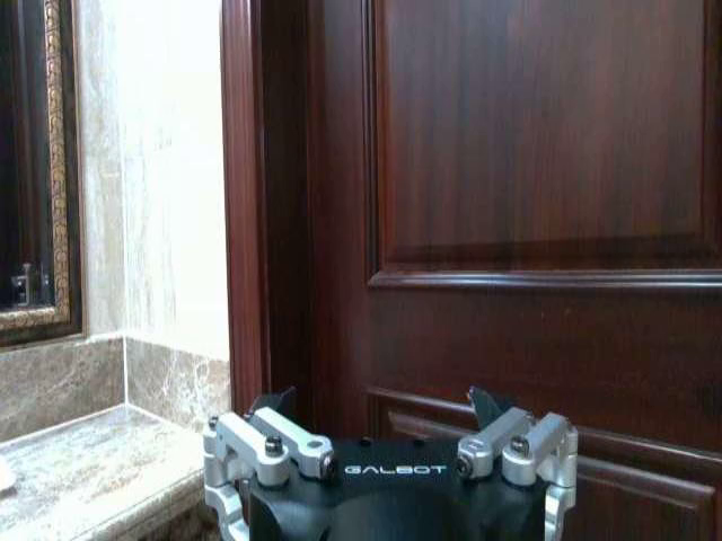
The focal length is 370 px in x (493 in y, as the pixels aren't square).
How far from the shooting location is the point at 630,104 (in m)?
0.393

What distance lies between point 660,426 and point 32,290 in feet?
6.200

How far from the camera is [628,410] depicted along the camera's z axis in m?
0.402

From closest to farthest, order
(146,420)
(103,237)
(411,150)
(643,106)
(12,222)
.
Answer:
(643,106) < (411,150) < (146,420) < (103,237) < (12,222)

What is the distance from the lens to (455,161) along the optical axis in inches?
19.63

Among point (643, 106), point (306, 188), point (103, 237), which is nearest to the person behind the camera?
point (643, 106)

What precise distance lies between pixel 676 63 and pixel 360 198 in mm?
393

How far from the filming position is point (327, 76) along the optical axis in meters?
0.607

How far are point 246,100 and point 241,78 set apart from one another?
0.027 m

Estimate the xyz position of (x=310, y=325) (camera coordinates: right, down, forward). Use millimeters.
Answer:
(-92, 64, 637)

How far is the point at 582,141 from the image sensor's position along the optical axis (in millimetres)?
418

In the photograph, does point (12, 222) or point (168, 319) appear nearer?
point (168, 319)

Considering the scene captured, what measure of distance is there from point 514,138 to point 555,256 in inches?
4.77

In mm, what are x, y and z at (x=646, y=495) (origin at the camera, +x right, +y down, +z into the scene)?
(310, 180, 395)

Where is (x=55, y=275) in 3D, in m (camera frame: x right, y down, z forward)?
(-0.583, -0.001, 0.688)

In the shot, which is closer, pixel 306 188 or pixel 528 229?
pixel 528 229

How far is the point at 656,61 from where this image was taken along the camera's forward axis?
380 mm

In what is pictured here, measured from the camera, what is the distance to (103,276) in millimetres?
778

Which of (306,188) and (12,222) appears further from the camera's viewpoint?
(12,222)

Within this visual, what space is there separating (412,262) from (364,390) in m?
0.175

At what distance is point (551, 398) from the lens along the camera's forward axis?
0.444 meters

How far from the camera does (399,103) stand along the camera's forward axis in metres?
0.540

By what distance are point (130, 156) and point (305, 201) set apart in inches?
17.55
